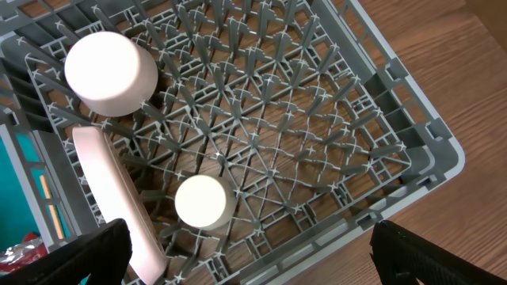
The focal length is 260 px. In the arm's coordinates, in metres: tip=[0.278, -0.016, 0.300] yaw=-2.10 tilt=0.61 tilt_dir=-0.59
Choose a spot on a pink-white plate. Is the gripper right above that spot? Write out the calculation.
Pink-white plate: at (119, 199)
Spot straight below the gripper: (243, 199)
Error right in the picture: about -0.105 m
Error up in the picture: about 0.007 m
Picture right, in the arm's axes = (cos(yaw), sin(yaw)) = (cos(-2.10), sin(-2.10)) = (-0.505, -0.863)
Picture up, in the arm's axes = (-sin(yaw), cos(yaw)) = (0.863, -0.505)
Move = error right * picture right + error up * picture up = -0.105 * (-0.505, -0.863) + 0.007 * (0.863, -0.505) = (0.059, 0.087) m
Goal = tip + move = (0.278, -0.016) + (0.059, 0.087) = (0.337, 0.071) m
Length of the move = sqrt(0.059^2 + 0.087^2) = 0.105 m
Lined up (within 0.02 m)? 0.105 >= 0.02, so no
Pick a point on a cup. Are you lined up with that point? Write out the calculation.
Cup: at (203, 202)
Spot straight below the gripper: (243, 199)
Error right in the picture: about -0.044 m
Error up in the picture: about 0.001 m
Picture right, in the arm's axes = (cos(yaw), sin(yaw)) = (cos(-2.10), sin(-2.10)) = (-0.505, -0.863)
Picture up, in the arm's axes = (-sin(yaw), cos(yaw)) = (0.863, -0.505)
Move = error right * picture right + error up * picture up = -0.044 * (-0.505, -0.863) + 0.001 * (0.863, -0.505) = (0.023, 0.037) m
Goal = tip + move = (0.278, -0.016) + (0.023, 0.037) = (0.301, 0.021) m
Length of the move = sqrt(0.023^2 + 0.037^2) = 0.044 m
Lined up (within 0.02 m)? 0.044 >= 0.02, so no
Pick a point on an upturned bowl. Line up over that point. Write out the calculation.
Upturned bowl: at (110, 71)
Spot straight below the gripper: (243, 199)
Error right in the picture: about -0.176 m
Error up in the picture: about 0.165 m
Picture right, in the arm's axes = (cos(yaw), sin(yaw)) = (cos(-2.10), sin(-2.10)) = (-0.505, -0.863)
Picture up, in the arm's axes = (-sin(yaw), cos(yaw)) = (0.863, -0.505)
Move = error right * picture right + error up * picture up = -0.176 * (-0.505, -0.863) + 0.165 * (0.863, -0.505) = (0.231, 0.069) m
Goal = tip + move = (0.278, -0.016) + (0.231, 0.069) = (0.509, 0.053) m
Length of the move = sqrt(0.231^2 + 0.069^2) = 0.241 m
Lined up before moving (within 0.02 m)? 0.241 >= 0.02, so no
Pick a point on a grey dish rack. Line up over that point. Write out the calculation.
Grey dish rack: at (412, 158)
Spot straight below the gripper: (243, 199)
Error right in the picture: about 0.256 m
Error up in the picture: about 0.063 m
Picture right, in the arm's axes = (cos(yaw), sin(yaw)) = (cos(-2.10), sin(-2.10)) = (-0.505, -0.863)
Picture up, in the arm's axes = (-sin(yaw), cos(yaw)) = (0.863, -0.505)
Move = error right * picture right + error up * picture up = 0.256 * (-0.505, -0.863) + 0.063 * (0.863, -0.505) = (-0.075, -0.253) m
Goal = tip + move = (0.278, -0.016) + (-0.075, -0.253) = (0.203, -0.269) m
Length of the move = sqrt((-0.075)^2 + (-0.253)^2) = 0.264 m
Lined up before moving (within 0.02 m)? 0.264 >= 0.02, so no
